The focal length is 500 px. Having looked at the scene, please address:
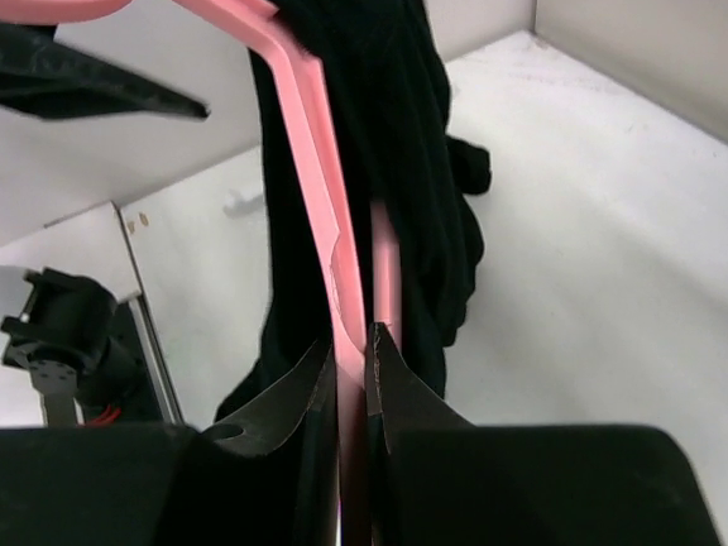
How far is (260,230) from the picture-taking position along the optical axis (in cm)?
62.7

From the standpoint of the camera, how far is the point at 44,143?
61.1 centimetres

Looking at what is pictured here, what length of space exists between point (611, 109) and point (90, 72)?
679 mm

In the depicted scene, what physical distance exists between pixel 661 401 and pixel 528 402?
0.113 meters

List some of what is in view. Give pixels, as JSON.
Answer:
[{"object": "pink hanger", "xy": [301, 91]}]

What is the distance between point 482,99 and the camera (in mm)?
718

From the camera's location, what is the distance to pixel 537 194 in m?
0.591

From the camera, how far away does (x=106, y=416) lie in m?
0.492

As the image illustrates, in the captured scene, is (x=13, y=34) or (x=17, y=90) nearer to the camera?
(x=13, y=34)

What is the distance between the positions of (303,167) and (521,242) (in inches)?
18.52

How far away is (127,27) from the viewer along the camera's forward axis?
567 millimetres

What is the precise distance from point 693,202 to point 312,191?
0.576 meters

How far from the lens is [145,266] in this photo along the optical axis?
621 millimetres

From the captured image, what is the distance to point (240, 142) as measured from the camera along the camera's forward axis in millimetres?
733

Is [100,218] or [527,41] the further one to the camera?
[527,41]

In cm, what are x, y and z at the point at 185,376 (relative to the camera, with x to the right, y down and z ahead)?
(-18.3, 10.6, 51.6)

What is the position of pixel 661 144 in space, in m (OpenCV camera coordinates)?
(0.373, -0.161, 0.609)

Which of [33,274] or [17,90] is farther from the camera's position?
[33,274]
